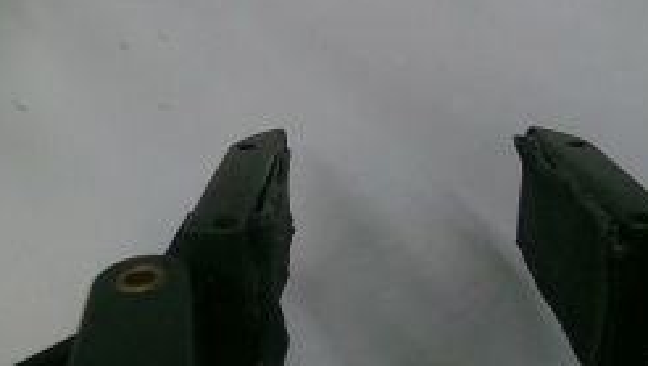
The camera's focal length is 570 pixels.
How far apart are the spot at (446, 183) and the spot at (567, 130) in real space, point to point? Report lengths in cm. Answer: Estimated: 3.1 centimetres.
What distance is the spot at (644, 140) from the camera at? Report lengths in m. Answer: Estimated at 0.124 metres.
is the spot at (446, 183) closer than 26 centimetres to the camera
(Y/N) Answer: Y
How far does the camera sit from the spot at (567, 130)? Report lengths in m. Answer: Depth: 0.126 metres.
